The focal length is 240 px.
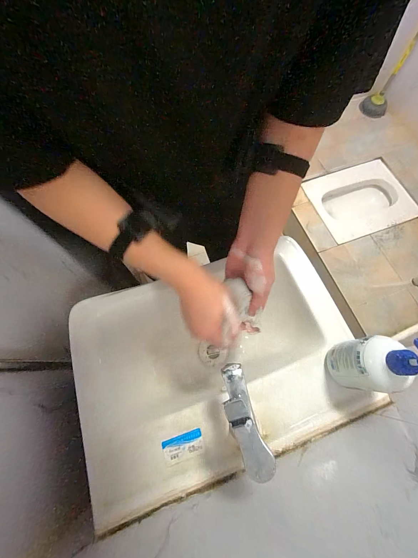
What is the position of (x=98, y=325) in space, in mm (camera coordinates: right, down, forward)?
(-220, 92, 477)

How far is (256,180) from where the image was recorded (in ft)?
1.11

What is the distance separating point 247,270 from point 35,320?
0.46m

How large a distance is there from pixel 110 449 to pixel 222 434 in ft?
0.58

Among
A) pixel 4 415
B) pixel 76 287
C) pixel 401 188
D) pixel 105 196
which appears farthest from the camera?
pixel 401 188

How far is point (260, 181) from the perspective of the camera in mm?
334

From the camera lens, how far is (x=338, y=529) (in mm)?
555

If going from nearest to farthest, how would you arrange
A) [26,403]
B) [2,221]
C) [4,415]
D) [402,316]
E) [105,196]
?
[105,196] → [4,415] → [26,403] → [2,221] → [402,316]

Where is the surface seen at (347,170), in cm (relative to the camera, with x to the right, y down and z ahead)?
(84.2, -66.0, 146.8)

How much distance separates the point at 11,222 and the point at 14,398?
1.272 feet

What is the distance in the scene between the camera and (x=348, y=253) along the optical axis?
47.07 inches

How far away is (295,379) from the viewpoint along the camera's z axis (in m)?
0.43

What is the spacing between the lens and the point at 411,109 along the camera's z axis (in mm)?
1306

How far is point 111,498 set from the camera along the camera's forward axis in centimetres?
35.7

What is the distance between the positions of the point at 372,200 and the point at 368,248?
1.105 ft

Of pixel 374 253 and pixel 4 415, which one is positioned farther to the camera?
pixel 374 253

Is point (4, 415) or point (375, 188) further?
point (375, 188)

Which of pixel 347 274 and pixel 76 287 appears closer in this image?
pixel 76 287

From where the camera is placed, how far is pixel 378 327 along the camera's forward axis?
1101mm

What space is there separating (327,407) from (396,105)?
5.652 feet

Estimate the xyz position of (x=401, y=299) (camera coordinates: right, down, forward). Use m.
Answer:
(0.904, 0.098, 1.131)

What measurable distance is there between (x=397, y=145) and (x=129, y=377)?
1808 mm

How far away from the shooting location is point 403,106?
132.2 centimetres
